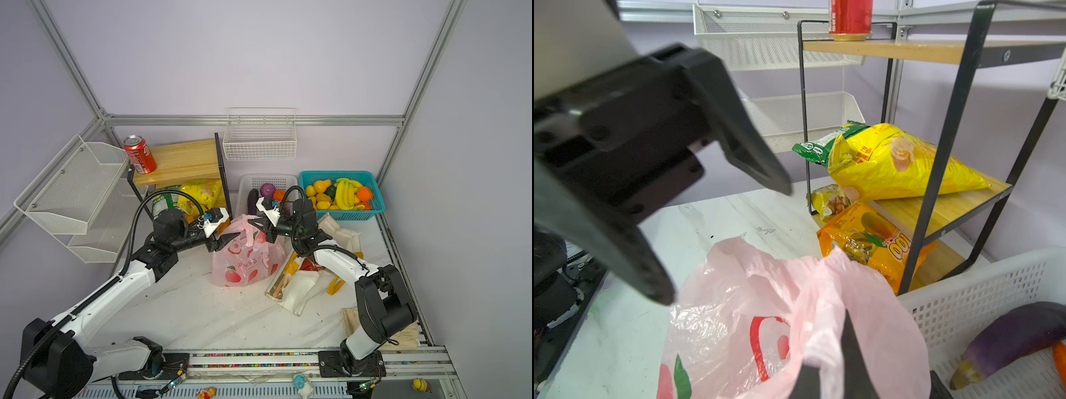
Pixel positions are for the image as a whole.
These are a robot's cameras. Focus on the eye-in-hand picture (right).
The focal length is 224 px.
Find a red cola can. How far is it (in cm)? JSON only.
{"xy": [851, 17], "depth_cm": 31.5}
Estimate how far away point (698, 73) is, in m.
0.12
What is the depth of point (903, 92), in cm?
65.8
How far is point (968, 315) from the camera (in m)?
0.31
